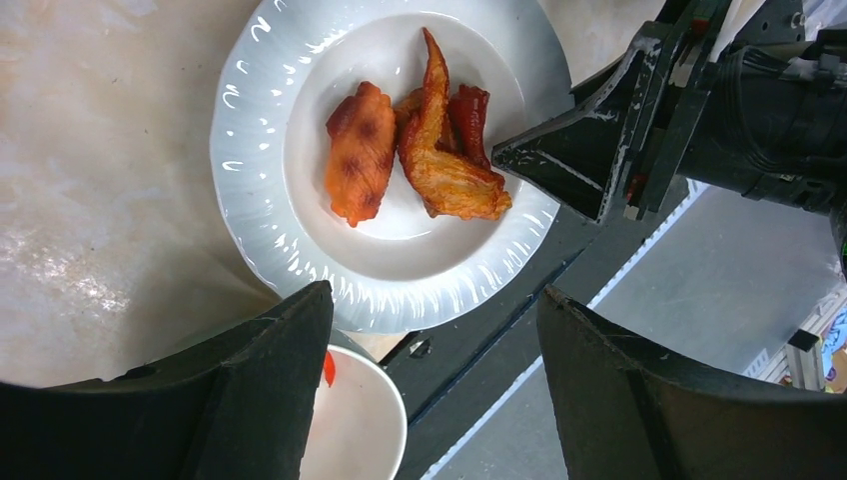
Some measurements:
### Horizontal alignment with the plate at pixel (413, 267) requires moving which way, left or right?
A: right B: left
B

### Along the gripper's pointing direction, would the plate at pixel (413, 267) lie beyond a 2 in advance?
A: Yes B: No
A

